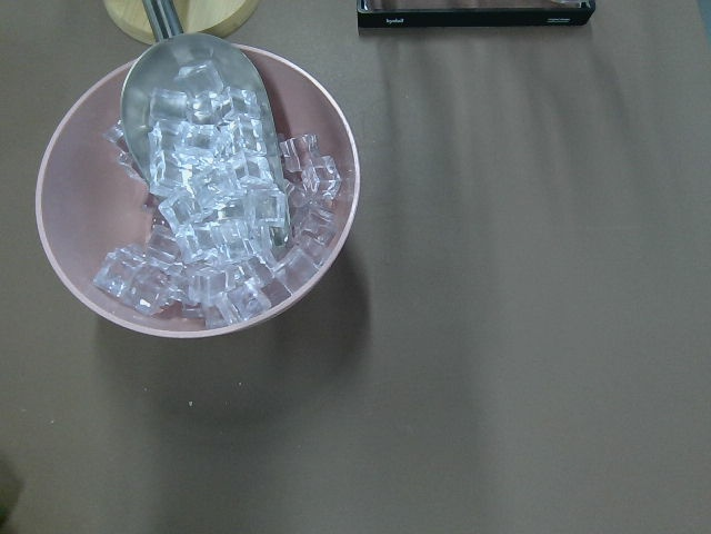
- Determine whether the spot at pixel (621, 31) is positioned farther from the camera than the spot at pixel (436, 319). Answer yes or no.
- Yes
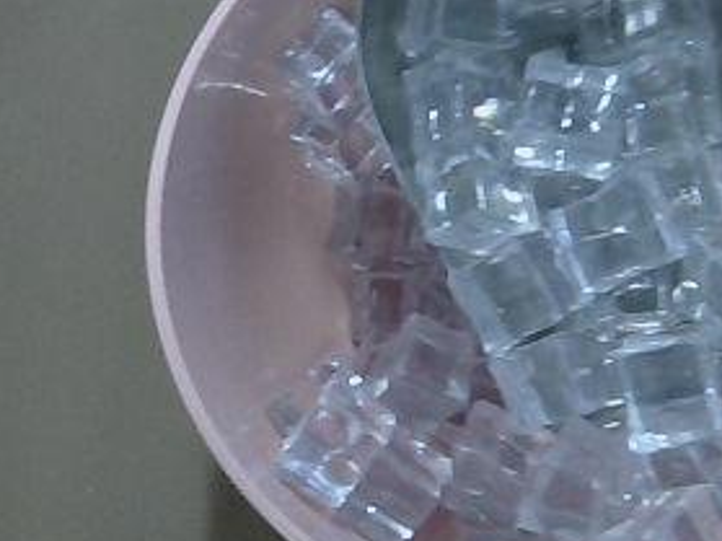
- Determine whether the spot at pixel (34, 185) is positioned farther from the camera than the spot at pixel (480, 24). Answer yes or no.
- Yes
